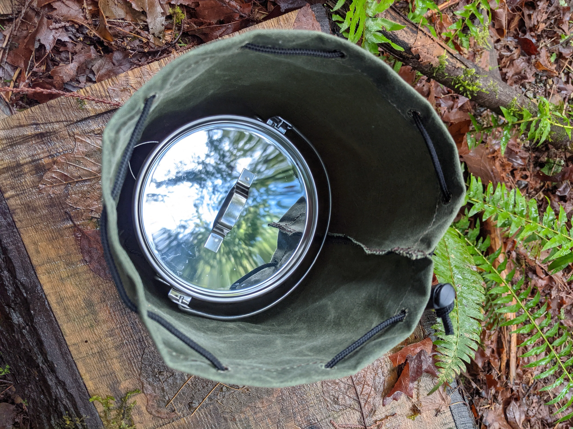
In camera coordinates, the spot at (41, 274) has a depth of 33.9 cm.
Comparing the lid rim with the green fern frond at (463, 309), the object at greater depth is the green fern frond.
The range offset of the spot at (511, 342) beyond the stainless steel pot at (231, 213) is 18.6 cm.
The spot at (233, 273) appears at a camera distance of 34.1 cm.
